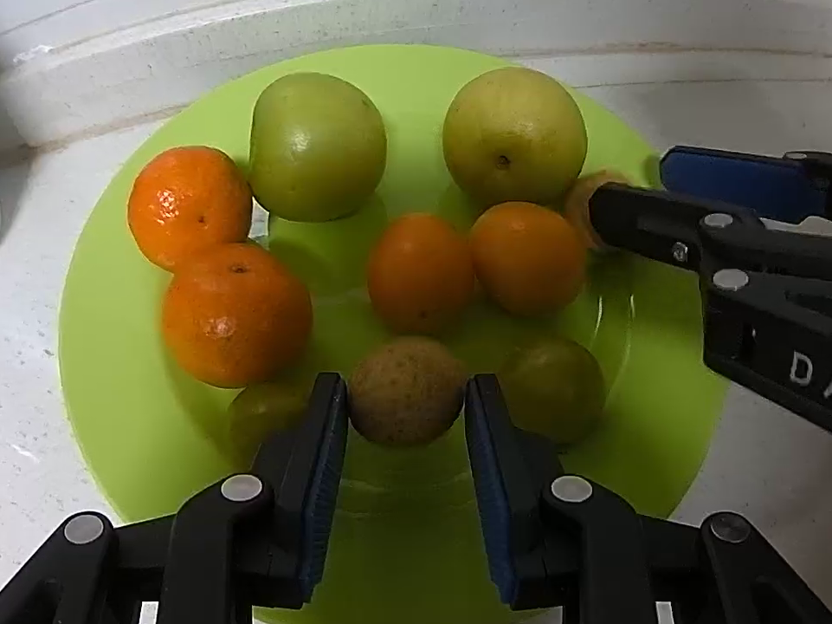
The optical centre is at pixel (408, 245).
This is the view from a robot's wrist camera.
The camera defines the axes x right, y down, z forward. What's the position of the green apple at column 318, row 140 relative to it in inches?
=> (-1.0, -1.3, 6.2)
